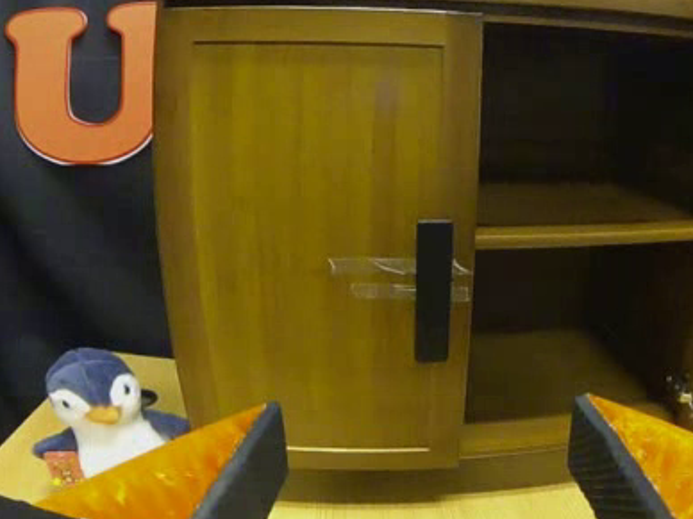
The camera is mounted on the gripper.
distance point 477,455 to the inner shelf located at 593,213 - 32.1 cm
farther of point 581,238 and point 367,503 - Point 367,503
distance from camera to the inner shelf located at 593,213 - 53.5 cm
point 124,193 depth (from camera) - 87.4 cm
distance from camera to point 234,95 - 42.9 cm
